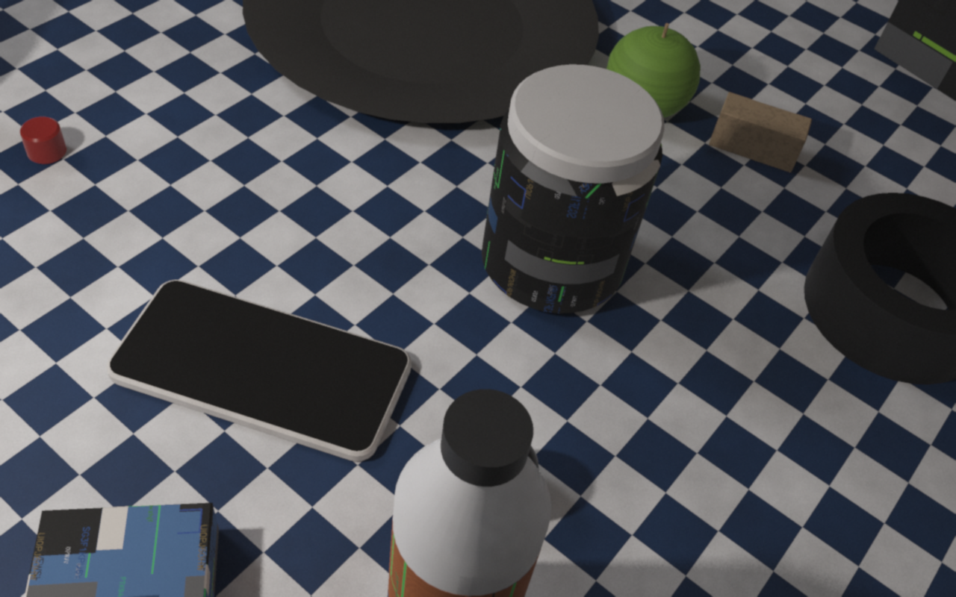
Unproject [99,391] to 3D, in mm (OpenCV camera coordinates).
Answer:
(-200, 49, 506)

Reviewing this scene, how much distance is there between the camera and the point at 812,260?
62.1cm

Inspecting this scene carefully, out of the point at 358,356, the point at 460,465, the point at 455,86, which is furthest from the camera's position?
the point at 455,86

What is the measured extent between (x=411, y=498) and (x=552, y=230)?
0.211 m

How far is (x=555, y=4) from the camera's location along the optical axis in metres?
0.756

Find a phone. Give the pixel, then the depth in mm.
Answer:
(263, 369), 515 mm

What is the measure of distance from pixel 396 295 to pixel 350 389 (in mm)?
78

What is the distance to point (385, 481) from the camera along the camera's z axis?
0.489 meters

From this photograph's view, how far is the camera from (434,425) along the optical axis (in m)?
0.513

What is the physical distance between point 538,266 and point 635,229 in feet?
0.192

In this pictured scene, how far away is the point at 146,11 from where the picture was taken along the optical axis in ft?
2.350

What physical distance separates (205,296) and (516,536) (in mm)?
279

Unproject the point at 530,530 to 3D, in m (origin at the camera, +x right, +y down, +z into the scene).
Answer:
(0.019, 0.082, 0.340)

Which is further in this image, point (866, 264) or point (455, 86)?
point (455, 86)

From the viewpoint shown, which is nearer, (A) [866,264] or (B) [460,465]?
(B) [460,465]

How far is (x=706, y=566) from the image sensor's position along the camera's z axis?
47.7 cm

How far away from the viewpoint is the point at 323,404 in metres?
0.505

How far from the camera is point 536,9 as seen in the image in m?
0.755
